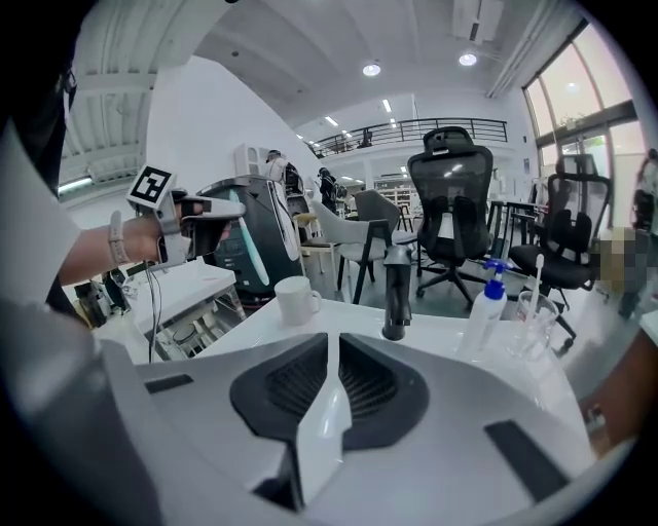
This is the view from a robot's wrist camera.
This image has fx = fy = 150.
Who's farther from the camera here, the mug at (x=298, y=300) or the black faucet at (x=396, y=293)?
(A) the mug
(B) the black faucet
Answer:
A
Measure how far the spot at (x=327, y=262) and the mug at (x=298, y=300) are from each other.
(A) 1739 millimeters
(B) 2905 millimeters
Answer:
A
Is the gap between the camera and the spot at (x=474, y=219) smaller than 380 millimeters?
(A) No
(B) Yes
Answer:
A
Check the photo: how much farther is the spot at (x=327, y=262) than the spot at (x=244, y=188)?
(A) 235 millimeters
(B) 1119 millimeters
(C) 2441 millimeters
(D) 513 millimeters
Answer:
B
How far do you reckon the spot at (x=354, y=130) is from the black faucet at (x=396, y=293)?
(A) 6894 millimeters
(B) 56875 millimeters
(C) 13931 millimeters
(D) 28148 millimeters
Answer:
A
